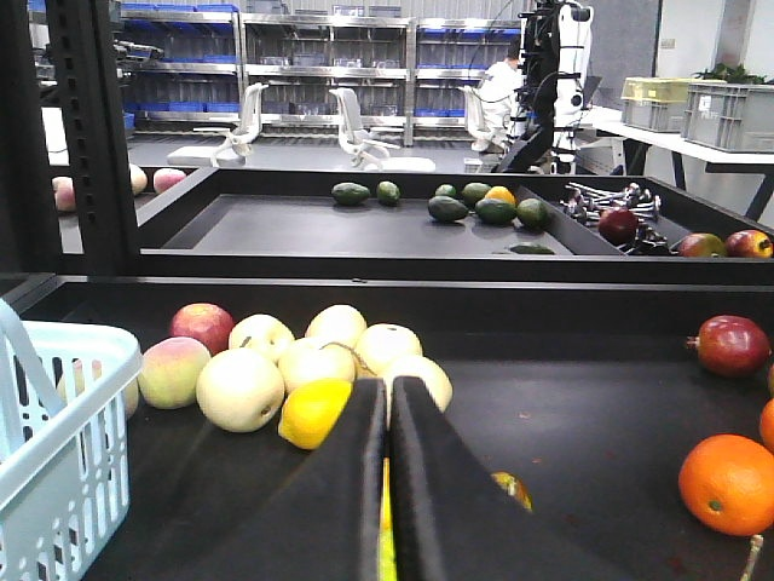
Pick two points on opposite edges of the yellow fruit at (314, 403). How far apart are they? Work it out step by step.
True size ≈ 6.8 cm
Opposite edges: (293, 444), (328, 379)
Apparent size = √((328 - 293)² + (444 - 379)²) = 74 px
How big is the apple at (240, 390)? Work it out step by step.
True size ≈ 8.4 cm
Opposite edges: (210, 360), (269, 419)
Apparent size = √((269 - 210)² + (419 - 360)²) = 83 px
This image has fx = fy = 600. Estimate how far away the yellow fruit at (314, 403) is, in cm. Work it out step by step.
Distance from the camera = focal length × true size / apparent size = 600 × 6.8 / 74 = 55.1 cm
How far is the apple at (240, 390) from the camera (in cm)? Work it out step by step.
Distance from the camera = focal length × true size / apparent size = 600 × 8.4 / 83 = 60.7 cm
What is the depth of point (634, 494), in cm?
53.6
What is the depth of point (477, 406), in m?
0.668
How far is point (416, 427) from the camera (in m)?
0.094
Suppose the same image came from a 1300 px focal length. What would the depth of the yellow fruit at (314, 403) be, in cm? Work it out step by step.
Distance from the camera = focal length × true size / apparent size = 1300 × 6.8 / 74 = 119.5 cm
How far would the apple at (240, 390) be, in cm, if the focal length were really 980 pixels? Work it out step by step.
Distance from the camera = focal length × true size / apparent size = 980 × 8.4 / 83 = 99.2 cm
